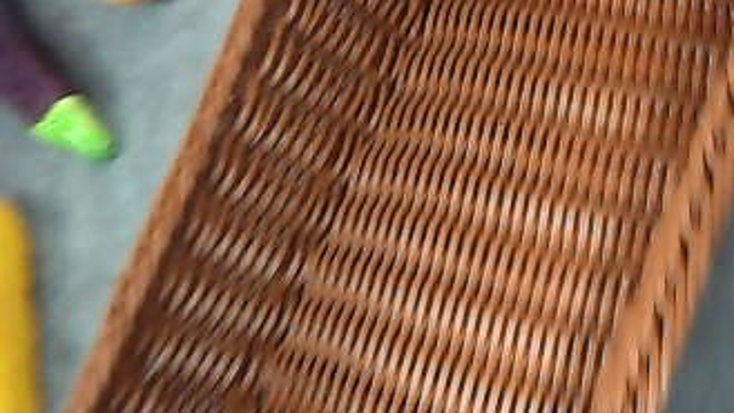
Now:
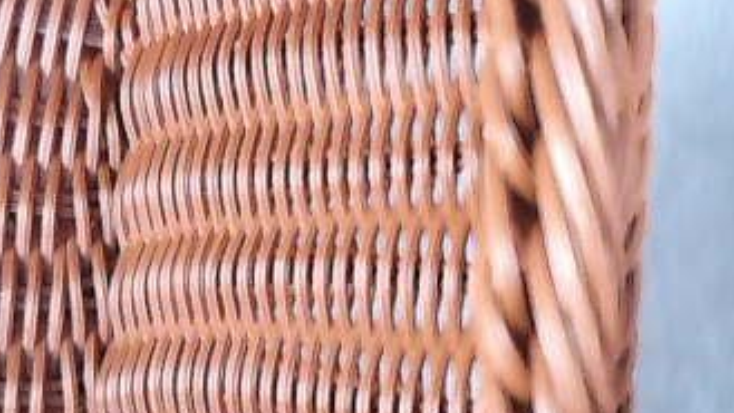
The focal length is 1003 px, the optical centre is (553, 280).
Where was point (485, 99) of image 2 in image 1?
moved
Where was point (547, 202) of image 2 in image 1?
moved
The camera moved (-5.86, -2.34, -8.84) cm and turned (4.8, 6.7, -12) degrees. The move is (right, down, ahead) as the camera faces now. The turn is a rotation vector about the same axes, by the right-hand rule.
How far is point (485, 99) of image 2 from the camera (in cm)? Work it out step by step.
Same point in image 1: it moved, so can't triangulate
Depth by eye ≈ 9.8 cm
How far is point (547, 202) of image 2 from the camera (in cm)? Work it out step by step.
Same point in image 1: it moved, so can't triangulate
Depth by eye ≈ 9.5 cm
